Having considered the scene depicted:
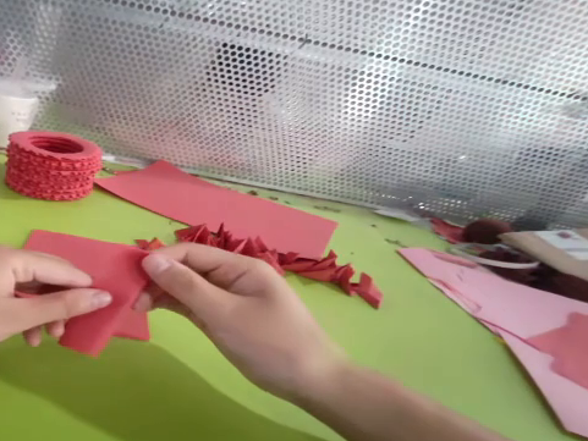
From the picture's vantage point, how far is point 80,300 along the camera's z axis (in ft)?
0.52

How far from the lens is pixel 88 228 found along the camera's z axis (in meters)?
0.35

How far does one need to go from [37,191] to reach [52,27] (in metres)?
1.34

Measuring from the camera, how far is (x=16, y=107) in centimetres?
45.3

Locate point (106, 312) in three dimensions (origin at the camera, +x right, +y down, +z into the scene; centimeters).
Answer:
(-8.5, 6.1, 17.5)

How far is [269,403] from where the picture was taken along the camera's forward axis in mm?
235

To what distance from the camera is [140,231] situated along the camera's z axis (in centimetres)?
39.2

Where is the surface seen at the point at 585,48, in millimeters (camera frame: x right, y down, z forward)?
(1002, -878, 2279)

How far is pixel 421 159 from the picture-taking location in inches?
51.51

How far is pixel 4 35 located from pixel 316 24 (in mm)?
1148

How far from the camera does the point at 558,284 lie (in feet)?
2.30

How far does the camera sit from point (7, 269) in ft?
0.45

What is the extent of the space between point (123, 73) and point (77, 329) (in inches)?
63.36

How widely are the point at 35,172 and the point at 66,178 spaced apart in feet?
0.12

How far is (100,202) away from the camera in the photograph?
0.42m

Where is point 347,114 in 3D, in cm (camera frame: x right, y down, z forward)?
(14.7, -45.8, 153.4)

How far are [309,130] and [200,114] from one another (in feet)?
1.14

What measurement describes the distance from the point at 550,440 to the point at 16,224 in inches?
16.74
